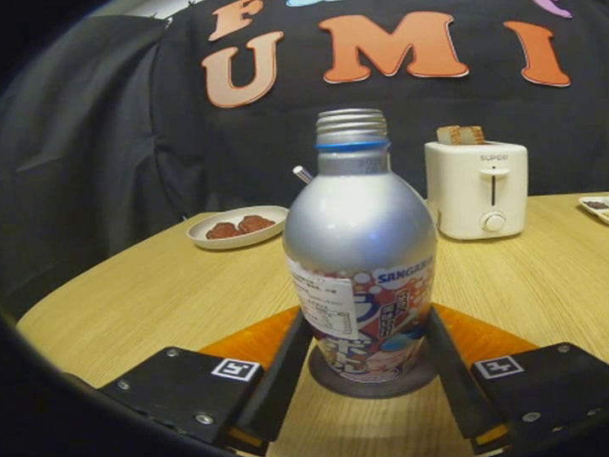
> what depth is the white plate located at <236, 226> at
It's 60.9 centimeters away.
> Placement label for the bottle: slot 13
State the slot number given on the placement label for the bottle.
The bottle's placement label gives slot 13.
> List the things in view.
In view are a silver bottle, a white toaster with bread, a plate of brown food, part of another dish, a wooden table, a black curtain with colourful letters, and the gripper's jaws.
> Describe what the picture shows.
A gripper with black and orange jaws is positioned around a silver metal bottle on a wooden table, with a white toaster, a plate of brown food and a black curtain with large letters behind it.
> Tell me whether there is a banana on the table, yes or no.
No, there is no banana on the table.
